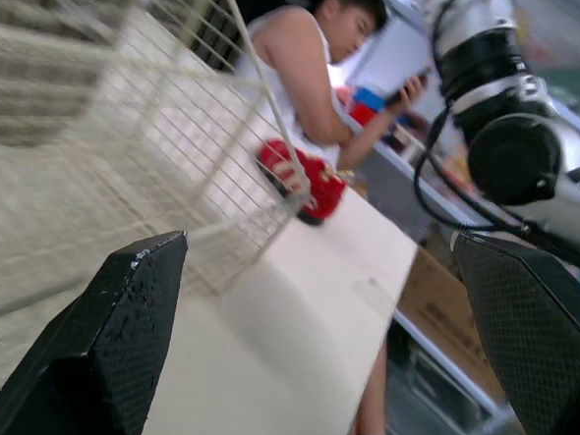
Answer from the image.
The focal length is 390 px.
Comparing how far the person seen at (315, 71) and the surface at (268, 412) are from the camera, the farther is the person seen at (315, 71).
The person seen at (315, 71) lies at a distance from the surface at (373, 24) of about 29.3 centimetres.
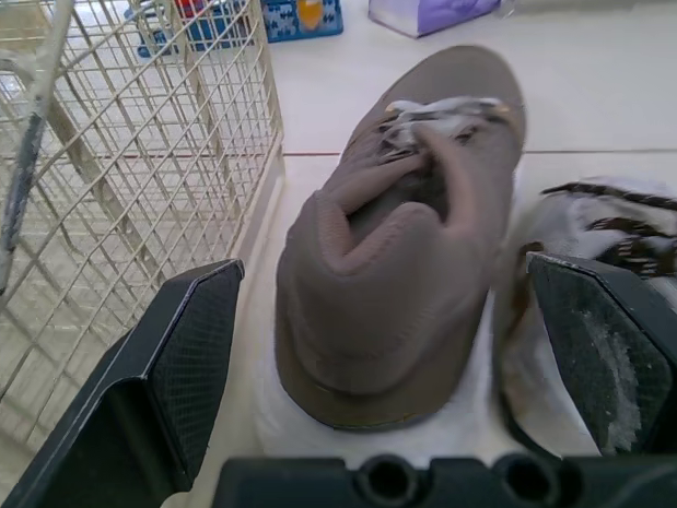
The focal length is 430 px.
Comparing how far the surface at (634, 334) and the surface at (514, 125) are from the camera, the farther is the surface at (514, 125).
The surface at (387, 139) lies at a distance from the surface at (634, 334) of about 10.6 centimetres.
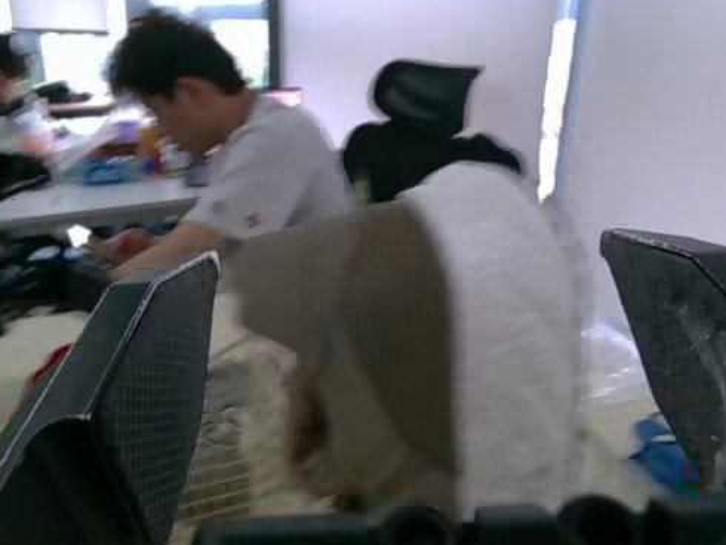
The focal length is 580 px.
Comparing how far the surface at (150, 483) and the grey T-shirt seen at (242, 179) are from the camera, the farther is the grey T-shirt seen at (242, 179).
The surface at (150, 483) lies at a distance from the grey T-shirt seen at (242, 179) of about 85.9 centimetres.
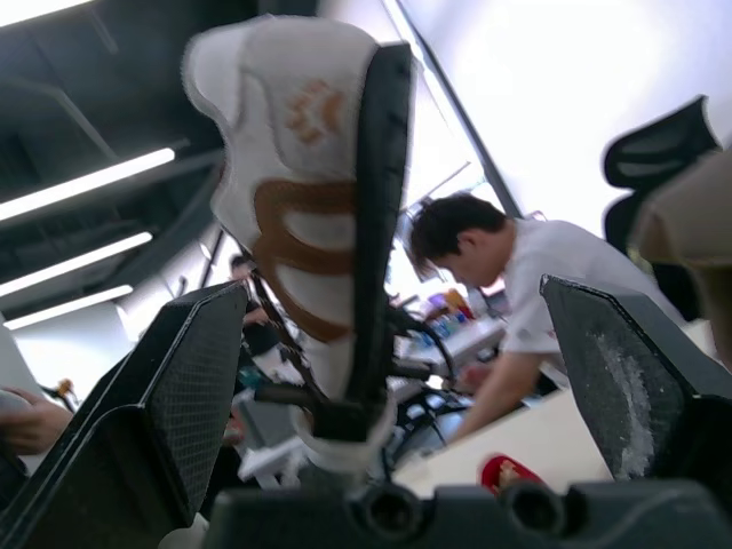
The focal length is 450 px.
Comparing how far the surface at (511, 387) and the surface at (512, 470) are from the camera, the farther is the surface at (511, 387).
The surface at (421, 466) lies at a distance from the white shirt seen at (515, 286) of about 44.0 centimetres.
